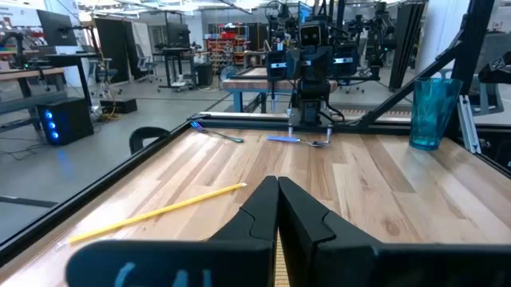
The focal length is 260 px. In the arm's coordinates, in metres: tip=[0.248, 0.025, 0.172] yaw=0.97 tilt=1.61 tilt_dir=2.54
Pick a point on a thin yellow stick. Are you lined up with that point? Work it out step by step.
Thin yellow stick: at (160, 211)
Going straight down, the gripper lands: below the image
Gap right in the image ≈ -0.184 m
Gap up in the image ≈ 0.293 m
Image right, in the arm's axes = (cos(yaw), sin(yaw)) = (cos(0.97), sin(0.97)) = (0.565, 0.825)
Image up, in the arm's axes = (-sin(yaw), cos(yaw)) = (-0.825, 0.565)
Move = gap right × image right + gap up × image up = -0.184 × (0.565, 0.825) + 0.293 × (-0.825, 0.565) = (-0.346, 0.014) m
New position = tip + move = (0.248, 0.025) + (-0.346, 0.014) = (-0.098, 0.039) m
Length of the move = √((-0.346)² + 0.014²) = 0.346 m
Lined up (within 0.02 m)? 0.346 ≥ 0.02, so no
